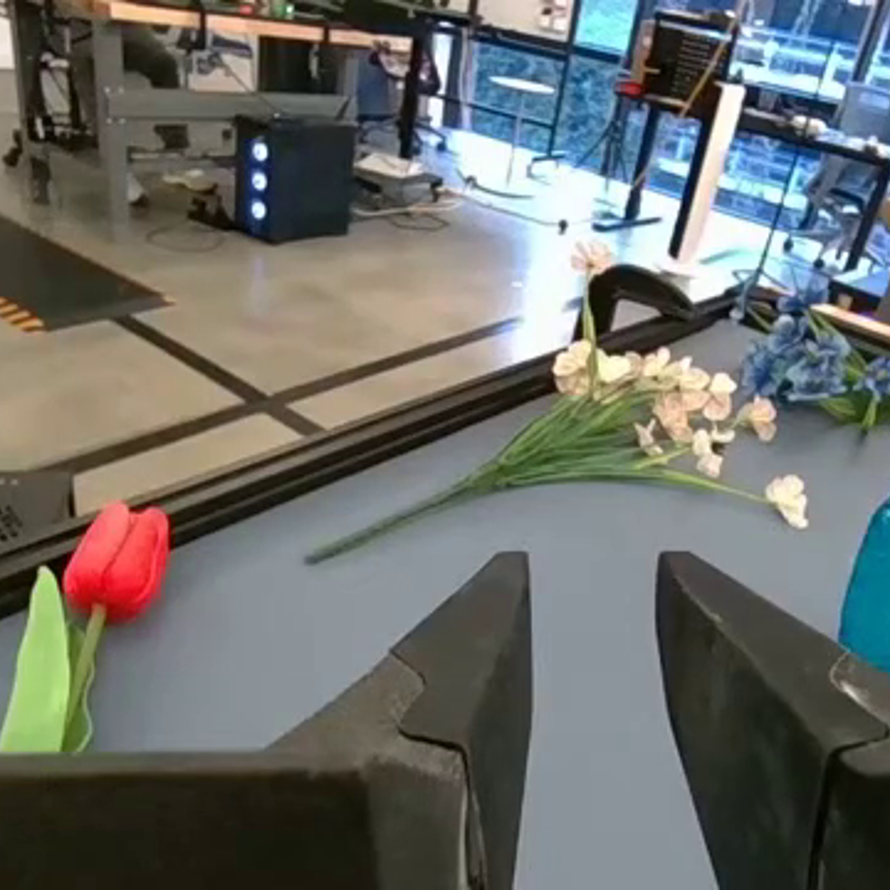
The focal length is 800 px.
**If the gripper's lateral error is its position minus the white spray's, with leftward positive in the camera view, is that error negative or positive?**
positive

**From the camera's point of view, which way should the gripper move to get away from the white spray, left or right?**
left

